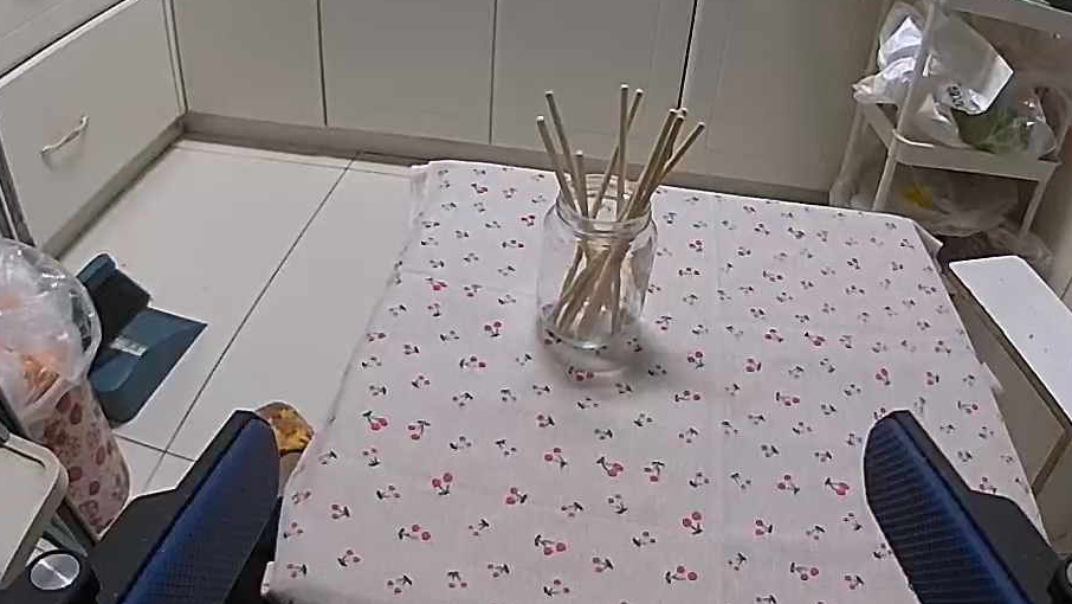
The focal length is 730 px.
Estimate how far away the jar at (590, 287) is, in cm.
55.6
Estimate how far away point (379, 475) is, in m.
0.44
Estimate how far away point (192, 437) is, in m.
0.93
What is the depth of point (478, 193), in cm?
72.6
